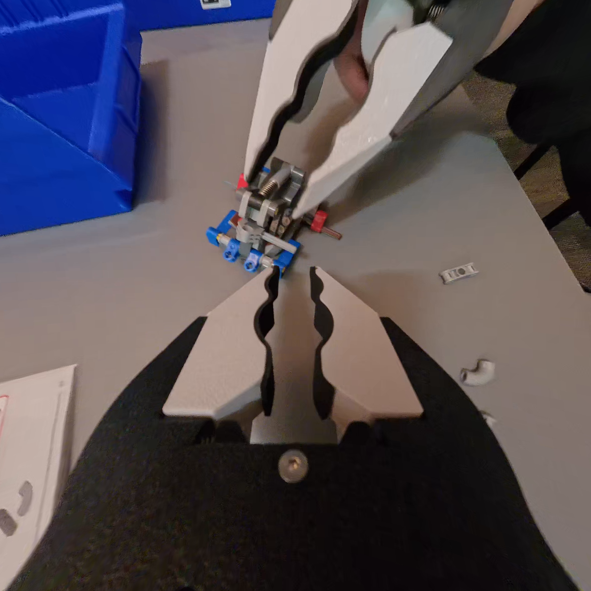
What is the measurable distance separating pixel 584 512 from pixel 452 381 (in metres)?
0.14

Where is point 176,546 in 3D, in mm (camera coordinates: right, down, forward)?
(-19, 41, 40)

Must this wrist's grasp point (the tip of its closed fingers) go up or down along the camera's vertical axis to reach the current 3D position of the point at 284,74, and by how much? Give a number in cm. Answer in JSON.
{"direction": "up", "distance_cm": 9.5}

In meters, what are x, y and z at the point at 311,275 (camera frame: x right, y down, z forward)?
(0.008, -0.010, 0.129)

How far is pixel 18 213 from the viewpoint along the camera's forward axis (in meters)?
0.19

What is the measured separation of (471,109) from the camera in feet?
0.73

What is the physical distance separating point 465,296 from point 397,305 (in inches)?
1.79

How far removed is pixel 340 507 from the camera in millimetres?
45

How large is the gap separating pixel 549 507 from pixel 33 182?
0.36 metres

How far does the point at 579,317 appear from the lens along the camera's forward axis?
0.16 m

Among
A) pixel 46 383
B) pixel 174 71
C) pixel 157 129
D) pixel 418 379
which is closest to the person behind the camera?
pixel 418 379

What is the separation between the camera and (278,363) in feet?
0.53

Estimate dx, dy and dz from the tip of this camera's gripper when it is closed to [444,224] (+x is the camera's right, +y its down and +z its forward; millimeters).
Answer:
(112, -39, 34)

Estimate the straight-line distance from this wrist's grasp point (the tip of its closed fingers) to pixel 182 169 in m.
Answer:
0.16

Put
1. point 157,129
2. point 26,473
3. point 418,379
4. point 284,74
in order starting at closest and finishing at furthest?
point 418,379
point 284,74
point 26,473
point 157,129

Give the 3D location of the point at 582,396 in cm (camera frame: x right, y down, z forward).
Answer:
(16.4, 5.8, 14.1)

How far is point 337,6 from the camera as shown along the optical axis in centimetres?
11.1

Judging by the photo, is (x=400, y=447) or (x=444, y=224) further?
(x=444, y=224)

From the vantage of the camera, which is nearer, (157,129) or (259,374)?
(259,374)

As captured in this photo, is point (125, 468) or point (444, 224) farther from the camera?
point (444, 224)

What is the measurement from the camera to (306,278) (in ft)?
0.59

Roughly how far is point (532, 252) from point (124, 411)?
244mm

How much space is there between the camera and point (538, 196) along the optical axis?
1.05 meters

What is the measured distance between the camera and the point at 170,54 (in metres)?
0.34

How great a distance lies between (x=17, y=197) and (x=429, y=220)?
0.30 m

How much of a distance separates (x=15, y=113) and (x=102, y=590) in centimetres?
19.6

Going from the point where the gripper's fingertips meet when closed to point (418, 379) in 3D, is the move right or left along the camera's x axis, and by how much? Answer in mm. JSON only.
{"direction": "right", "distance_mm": 36}
